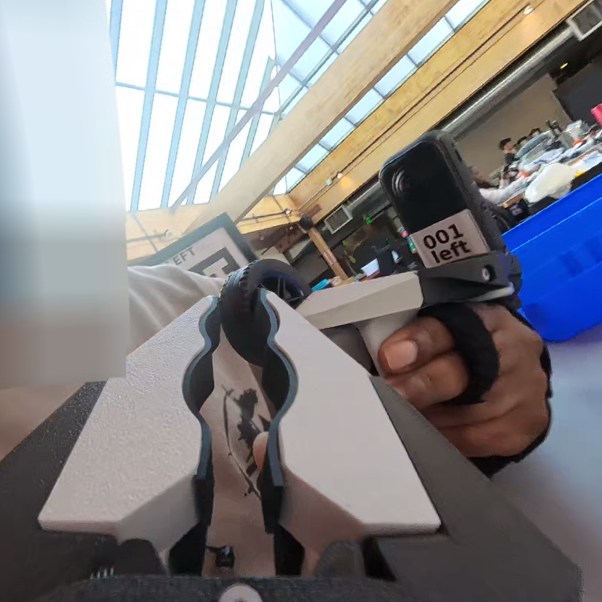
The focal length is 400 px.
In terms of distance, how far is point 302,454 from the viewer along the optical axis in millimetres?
73

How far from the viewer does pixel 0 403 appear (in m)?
0.20

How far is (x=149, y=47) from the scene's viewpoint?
5020 millimetres

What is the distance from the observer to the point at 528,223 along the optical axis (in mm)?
618

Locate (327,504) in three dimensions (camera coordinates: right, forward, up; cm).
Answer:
(0.4, 6.5, -3.4)

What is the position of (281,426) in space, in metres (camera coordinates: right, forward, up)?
(-0.005, 0.079, -0.026)

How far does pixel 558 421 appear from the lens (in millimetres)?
303

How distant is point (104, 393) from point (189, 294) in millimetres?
317

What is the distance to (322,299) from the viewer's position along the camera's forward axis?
16.3cm

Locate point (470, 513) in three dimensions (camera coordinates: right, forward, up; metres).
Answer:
(0.027, 0.067, -0.035)

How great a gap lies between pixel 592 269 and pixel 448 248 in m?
0.23

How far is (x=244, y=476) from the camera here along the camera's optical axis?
0.985 ft

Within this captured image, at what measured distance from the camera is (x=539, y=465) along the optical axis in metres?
0.27

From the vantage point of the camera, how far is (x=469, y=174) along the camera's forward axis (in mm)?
264
